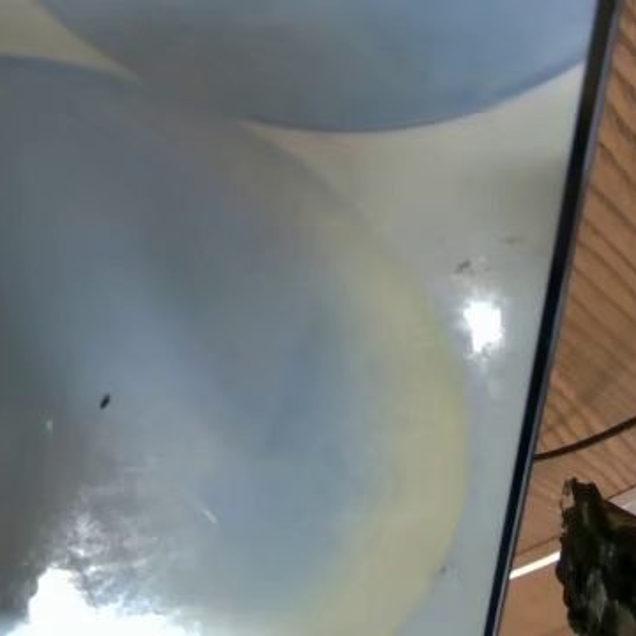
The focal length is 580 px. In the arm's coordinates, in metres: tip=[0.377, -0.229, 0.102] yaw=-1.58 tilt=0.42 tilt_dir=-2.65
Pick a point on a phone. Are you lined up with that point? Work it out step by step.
Phone: at (135, 387)
Where the gripper would land: (215, 167)
Gap right in the image ≈ -0.017 m
Gap up in the image ≈ 0.036 m (measured parallel to the ground, though from here the point appears below the landing spot)
Image right, in the arm's axes = (cos(yaw), sin(yaw)) = (cos(-1.58), sin(-1.58)) = (-0.009, -1.000)
Image up, in the arm's axes = (-sin(yaw), cos(yaw)) = (1.000, -0.009)
Move = gap right × image right + gap up × image up = -0.017 × (-0.009, -1.000) + 0.036 × (1.000, -0.009) = (0.036, 0.017) m
Target = tip + move = (0.377, -0.229) + (0.036, 0.017) = (0.413, -0.212) m
Distance to move = √(0.036² + 0.017²) = 0.040 m
Lined up (within 0.02 m)? 0.040 ≥ 0.02, so no
